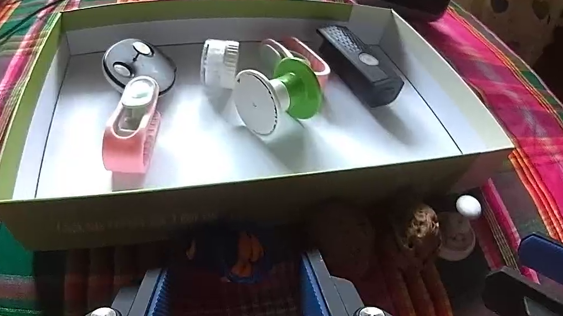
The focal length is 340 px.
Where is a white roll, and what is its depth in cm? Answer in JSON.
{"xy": [218, 61], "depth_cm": 17.2}
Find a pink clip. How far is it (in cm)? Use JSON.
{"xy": [131, 130], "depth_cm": 14.2}
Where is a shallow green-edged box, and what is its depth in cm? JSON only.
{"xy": [236, 213], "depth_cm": 12.1}
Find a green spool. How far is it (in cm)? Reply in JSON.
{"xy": [280, 94], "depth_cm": 15.7}
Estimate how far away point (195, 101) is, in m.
0.184
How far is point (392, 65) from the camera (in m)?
0.234
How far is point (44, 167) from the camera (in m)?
0.145
